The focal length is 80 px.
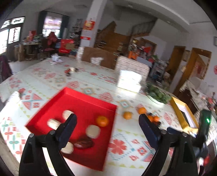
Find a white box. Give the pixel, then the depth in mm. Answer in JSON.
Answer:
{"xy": [129, 81], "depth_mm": 475}

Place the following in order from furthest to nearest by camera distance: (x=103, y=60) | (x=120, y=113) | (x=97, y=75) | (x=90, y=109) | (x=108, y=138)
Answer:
(x=103, y=60)
(x=97, y=75)
(x=120, y=113)
(x=90, y=109)
(x=108, y=138)

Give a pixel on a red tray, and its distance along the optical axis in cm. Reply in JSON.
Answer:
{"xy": [76, 95], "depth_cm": 32.0}

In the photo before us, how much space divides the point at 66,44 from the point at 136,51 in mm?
2401

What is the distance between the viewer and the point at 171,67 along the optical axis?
2809 millimetres

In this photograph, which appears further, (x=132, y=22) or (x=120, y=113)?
(x=132, y=22)

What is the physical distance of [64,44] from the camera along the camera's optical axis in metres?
2.10

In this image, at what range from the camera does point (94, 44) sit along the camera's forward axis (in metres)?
2.96

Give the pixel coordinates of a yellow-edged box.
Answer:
(182, 113)

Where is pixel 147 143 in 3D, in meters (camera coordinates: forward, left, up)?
(0.226, -0.137, -0.185)

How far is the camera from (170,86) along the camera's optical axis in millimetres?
2598

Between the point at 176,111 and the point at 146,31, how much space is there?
484.0cm

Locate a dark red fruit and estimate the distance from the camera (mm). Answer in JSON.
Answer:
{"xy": [83, 143], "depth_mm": 169}

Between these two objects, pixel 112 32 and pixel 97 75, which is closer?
pixel 97 75

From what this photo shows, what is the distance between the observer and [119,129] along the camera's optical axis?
26.0cm

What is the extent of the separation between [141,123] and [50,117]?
265 millimetres

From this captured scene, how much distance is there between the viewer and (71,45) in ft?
7.21

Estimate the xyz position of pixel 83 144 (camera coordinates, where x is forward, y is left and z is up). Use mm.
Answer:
(166, 60, -129)

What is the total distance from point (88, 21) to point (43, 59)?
2140 millimetres

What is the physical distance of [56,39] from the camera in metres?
2.42

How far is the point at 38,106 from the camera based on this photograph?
0.23m
